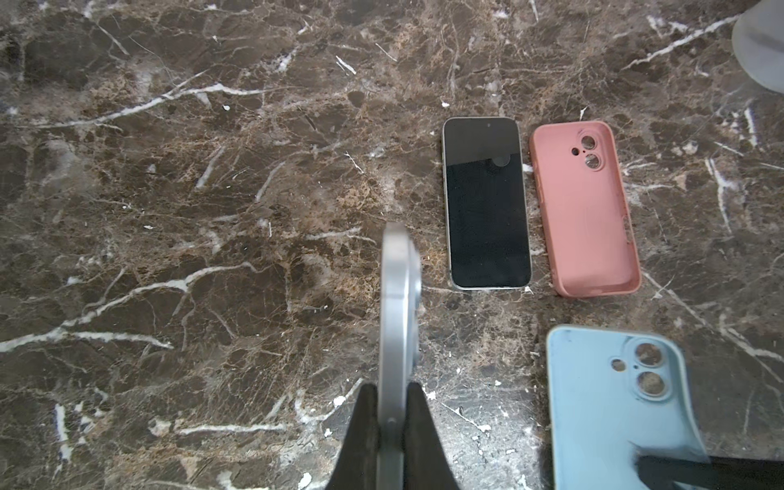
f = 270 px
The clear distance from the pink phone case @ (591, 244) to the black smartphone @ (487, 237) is 1.0 centimeters.
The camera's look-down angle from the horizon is 80 deg.
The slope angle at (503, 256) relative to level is 1 deg.
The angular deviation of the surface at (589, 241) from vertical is 89 deg.
